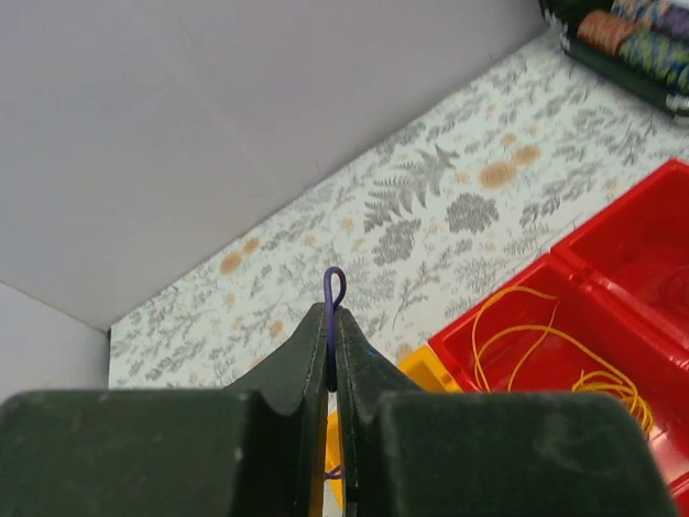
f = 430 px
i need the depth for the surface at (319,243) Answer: 580 mm
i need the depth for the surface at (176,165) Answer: 559 mm
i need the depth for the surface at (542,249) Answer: 430 mm
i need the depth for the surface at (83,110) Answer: 480 mm
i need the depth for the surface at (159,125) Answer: 519 mm
